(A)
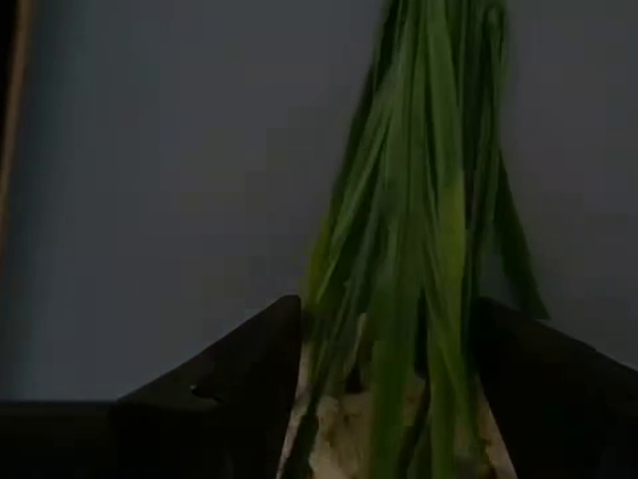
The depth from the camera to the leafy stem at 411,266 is 97 millimeters.
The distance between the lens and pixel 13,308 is 129 millimeters.
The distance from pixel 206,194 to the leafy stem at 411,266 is 57 millimeters.
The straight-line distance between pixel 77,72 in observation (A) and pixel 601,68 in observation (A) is 131 millimeters.
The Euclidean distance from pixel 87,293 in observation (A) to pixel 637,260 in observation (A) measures 146 millimeters.
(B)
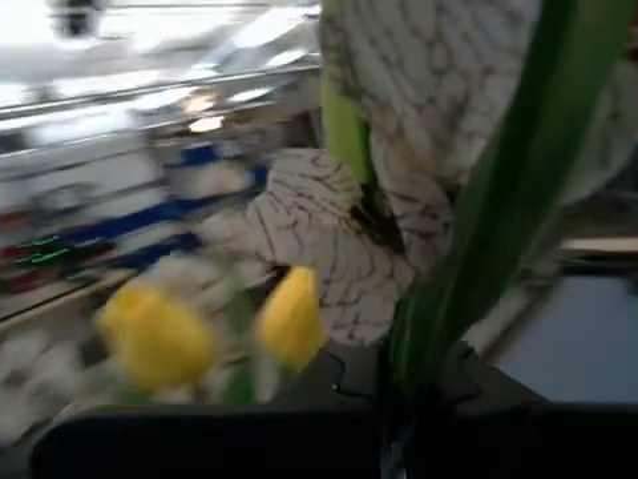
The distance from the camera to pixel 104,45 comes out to 4339 millimeters.
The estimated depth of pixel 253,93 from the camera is 4861 millimeters.
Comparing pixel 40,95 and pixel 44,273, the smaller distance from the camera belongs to pixel 44,273.
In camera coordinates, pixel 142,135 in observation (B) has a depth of 4454 millimeters.
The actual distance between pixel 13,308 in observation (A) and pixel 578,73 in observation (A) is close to 163 millimeters.
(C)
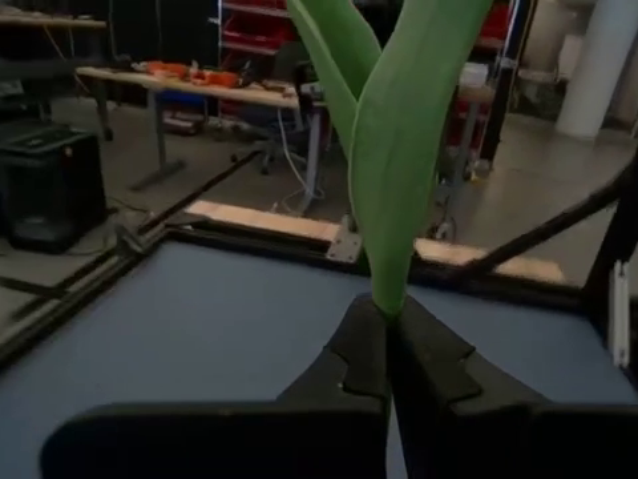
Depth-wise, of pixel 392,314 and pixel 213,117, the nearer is pixel 392,314.
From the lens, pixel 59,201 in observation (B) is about 4140 millimeters away.
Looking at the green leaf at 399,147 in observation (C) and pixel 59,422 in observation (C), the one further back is pixel 59,422 in observation (C).
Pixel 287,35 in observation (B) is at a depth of 5033 millimeters.
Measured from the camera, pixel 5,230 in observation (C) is 2429 millimeters away.
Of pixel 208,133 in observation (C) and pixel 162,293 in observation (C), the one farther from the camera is pixel 208,133 in observation (C).
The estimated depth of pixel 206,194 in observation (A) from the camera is 116 millimeters.
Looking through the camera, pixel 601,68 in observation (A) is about 96 millimeters away.
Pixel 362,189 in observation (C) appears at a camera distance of 95 millimeters.
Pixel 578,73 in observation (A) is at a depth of 97 millimeters.
